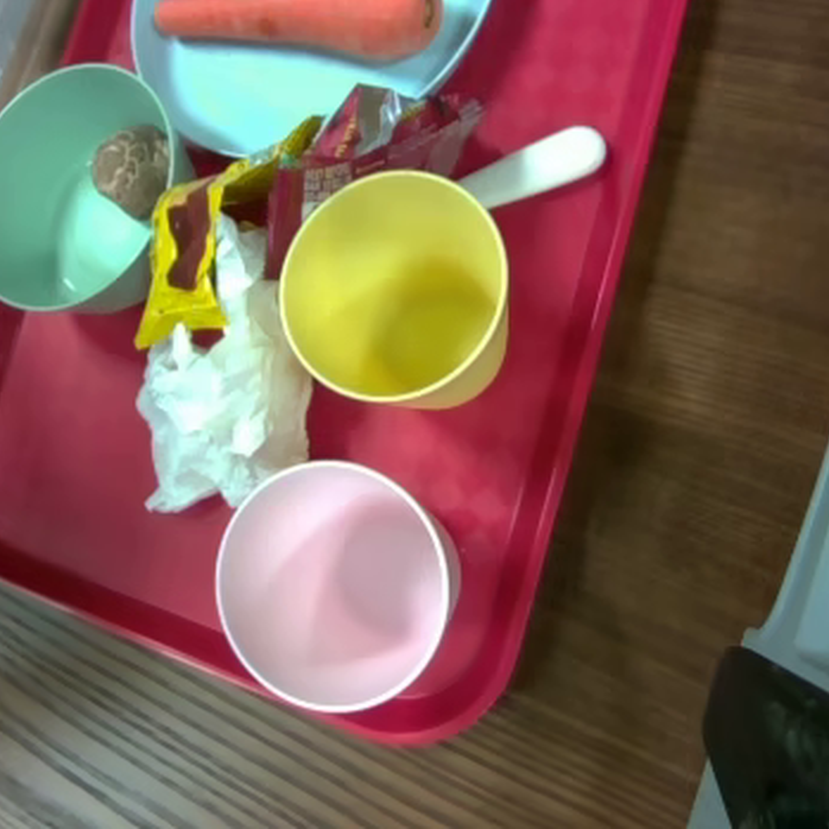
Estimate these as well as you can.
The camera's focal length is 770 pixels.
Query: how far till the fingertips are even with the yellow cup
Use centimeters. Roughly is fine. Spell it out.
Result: Twenty-two centimetres.
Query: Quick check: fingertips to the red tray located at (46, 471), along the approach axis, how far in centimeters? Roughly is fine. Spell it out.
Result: Twenty-six centimetres.
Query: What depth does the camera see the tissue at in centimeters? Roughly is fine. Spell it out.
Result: Twenty-nine centimetres.
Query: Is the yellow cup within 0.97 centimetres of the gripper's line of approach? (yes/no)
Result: No.
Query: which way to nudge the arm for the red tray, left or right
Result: Left.
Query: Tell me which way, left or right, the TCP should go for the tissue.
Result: Left.
